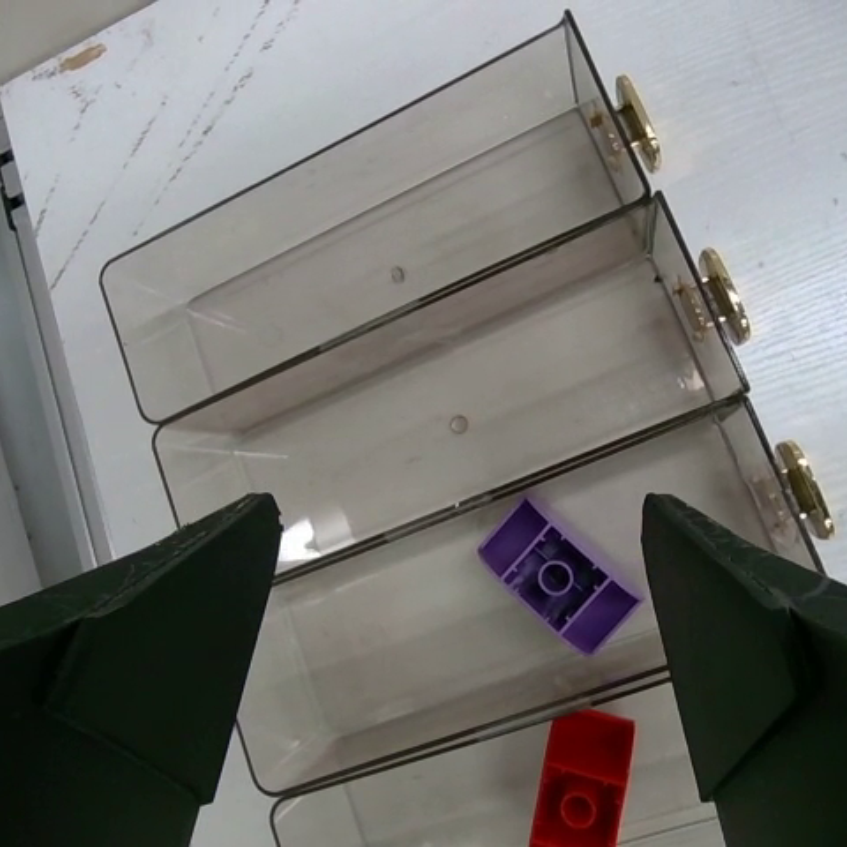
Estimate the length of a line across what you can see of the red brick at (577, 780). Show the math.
True span: about 3.3 cm
Edges: (540, 774), (627, 788)
Span in pixels = sqrt((627 - 540)^2 + (788 - 774)^2) = 88 px
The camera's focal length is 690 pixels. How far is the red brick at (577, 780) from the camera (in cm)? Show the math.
Distance from the camera = focal length * true span / span in pixels = 690 * 3.3 / 88 = 25.9 cm
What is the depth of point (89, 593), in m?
0.09
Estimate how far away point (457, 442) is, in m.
0.32
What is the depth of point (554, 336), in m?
0.31
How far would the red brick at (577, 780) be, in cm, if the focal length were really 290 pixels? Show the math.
Distance from the camera = focal length * true span / span in pixels = 290 * 3.3 / 88 = 10.9 cm
